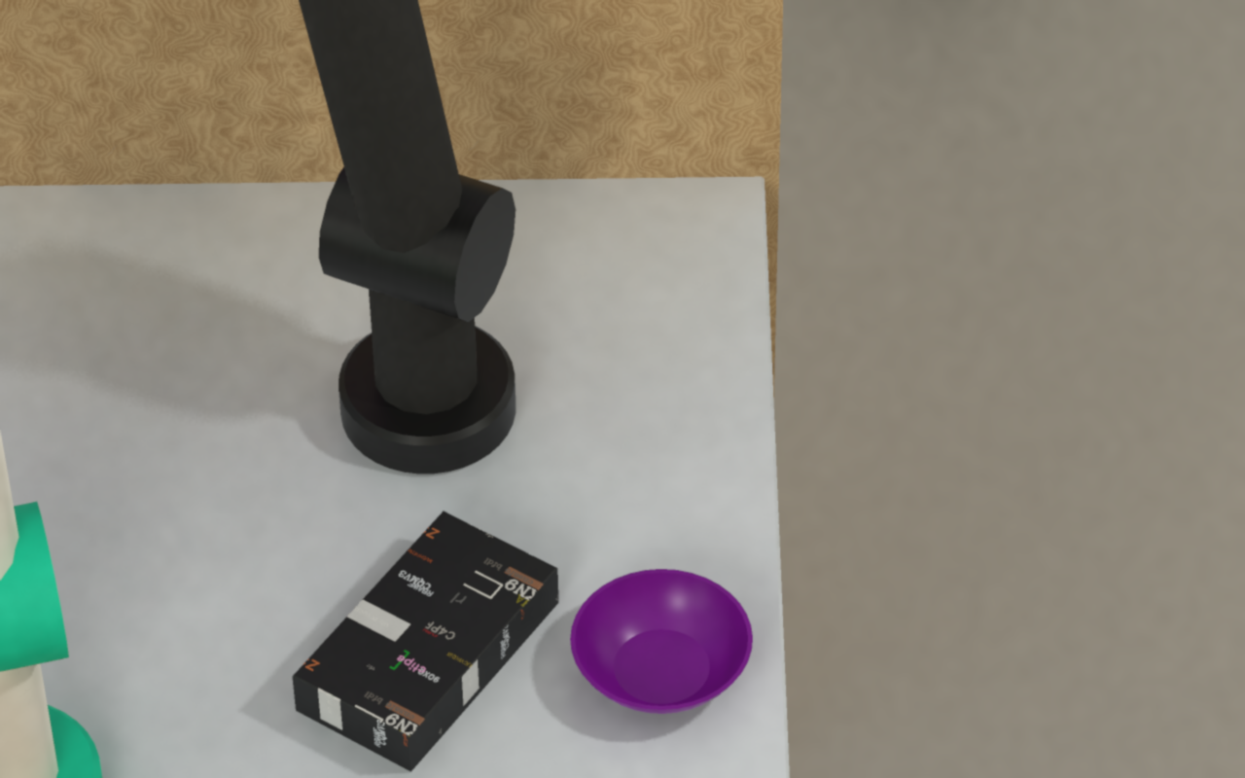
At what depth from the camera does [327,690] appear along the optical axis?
2.640 meters

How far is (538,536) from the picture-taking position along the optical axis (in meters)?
2.767

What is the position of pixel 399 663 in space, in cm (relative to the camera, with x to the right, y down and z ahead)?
(-13.4, 16.5, 265.3)

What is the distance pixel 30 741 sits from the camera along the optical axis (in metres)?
2.542

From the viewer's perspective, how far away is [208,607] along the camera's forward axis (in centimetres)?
273.0

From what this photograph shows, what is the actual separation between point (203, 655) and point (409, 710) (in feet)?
0.501

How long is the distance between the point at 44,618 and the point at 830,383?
4.615 ft

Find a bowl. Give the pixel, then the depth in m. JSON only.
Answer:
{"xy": [661, 640], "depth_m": 2.704}

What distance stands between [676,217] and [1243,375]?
944 mm

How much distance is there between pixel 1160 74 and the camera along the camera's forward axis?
4.013 meters

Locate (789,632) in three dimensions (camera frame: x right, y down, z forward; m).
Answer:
(0.135, 0.197, 3.569)

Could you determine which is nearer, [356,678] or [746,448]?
[356,678]

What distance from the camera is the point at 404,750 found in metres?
2.628

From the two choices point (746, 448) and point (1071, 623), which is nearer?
point (746, 448)

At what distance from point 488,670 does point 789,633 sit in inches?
36.08

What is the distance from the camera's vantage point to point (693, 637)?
2705 mm

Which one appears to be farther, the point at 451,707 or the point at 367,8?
the point at 451,707

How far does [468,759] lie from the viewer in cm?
264.8
